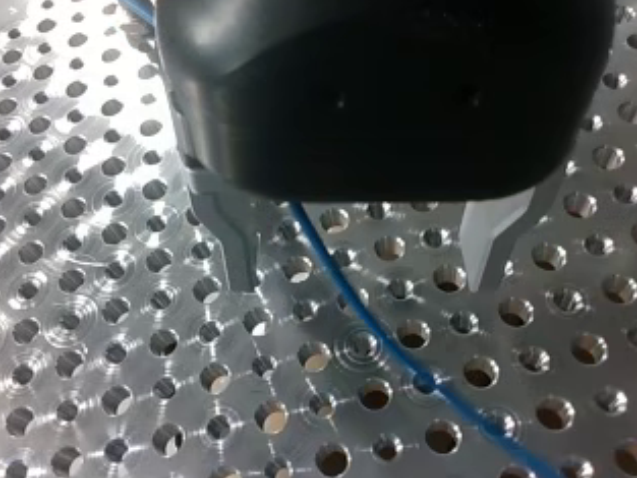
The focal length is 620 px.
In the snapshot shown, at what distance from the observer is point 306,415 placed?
0.163 m

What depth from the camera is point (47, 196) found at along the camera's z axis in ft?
0.708

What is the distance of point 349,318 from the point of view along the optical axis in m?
0.176

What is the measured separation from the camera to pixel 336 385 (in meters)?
0.166

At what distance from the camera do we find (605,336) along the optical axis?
6.41 inches

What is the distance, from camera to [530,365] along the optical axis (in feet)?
0.548

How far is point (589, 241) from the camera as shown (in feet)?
0.586

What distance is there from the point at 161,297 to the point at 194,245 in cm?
2.0

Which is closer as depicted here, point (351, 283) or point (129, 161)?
point (351, 283)

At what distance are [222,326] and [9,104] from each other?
136 millimetres

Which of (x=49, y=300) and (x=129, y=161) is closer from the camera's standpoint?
(x=49, y=300)

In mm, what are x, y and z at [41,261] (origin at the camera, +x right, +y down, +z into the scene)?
(-90, 7, 202)

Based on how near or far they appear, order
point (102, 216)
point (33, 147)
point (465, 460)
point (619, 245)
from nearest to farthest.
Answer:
point (465, 460)
point (619, 245)
point (102, 216)
point (33, 147)

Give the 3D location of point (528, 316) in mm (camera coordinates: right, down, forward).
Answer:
(58, 21, 171)

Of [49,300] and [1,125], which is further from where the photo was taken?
[1,125]

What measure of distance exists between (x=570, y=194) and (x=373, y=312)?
69 mm

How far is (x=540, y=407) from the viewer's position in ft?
0.519

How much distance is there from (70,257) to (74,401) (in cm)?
4.9

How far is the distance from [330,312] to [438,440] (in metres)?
0.046

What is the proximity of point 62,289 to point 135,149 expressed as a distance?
5.7cm

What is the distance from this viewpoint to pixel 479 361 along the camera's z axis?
16.6cm

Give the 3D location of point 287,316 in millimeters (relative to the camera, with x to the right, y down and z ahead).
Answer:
(-9, 23, 179)

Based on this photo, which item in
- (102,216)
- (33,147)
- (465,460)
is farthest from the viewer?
(33,147)
